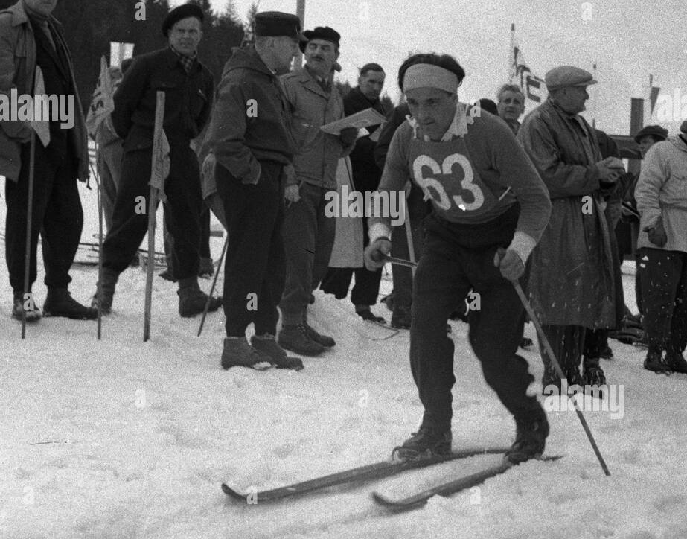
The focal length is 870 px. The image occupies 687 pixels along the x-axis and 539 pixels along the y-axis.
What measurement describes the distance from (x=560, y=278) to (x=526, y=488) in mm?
1925

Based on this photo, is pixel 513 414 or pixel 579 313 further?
pixel 579 313

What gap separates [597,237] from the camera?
4671mm

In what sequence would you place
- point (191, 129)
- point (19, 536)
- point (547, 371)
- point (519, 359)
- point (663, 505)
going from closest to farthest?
point (19, 536) → point (663, 505) → point (519, 359) → point (547, 371) → point (191, 129)

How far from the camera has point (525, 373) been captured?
319cm

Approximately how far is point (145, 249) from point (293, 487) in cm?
497

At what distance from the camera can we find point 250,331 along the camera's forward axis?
4.84 m

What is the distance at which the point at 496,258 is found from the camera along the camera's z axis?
3066 millimetres

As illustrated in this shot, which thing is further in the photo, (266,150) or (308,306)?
(308,306)

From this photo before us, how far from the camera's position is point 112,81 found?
19.1 ft

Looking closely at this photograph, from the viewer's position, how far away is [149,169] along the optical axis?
15.8 feet

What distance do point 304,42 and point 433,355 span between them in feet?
8.42

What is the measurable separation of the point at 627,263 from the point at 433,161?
22.5ft

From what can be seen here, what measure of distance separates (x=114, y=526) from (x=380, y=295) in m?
4.37

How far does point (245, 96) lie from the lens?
14.2ft

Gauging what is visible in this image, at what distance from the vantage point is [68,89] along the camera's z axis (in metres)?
4.50

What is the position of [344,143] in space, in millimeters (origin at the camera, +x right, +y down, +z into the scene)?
(9, -737, 5046)

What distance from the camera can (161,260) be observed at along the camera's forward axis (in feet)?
22.6

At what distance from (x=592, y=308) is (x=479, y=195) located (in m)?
1.71

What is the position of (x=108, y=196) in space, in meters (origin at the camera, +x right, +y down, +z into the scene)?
(-1.64, -0.51, 6.08)

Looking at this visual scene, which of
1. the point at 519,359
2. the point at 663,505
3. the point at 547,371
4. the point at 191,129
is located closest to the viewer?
the point at 663,505

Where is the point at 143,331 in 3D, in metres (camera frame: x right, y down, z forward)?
(-1.02, 0.32, 4.48)
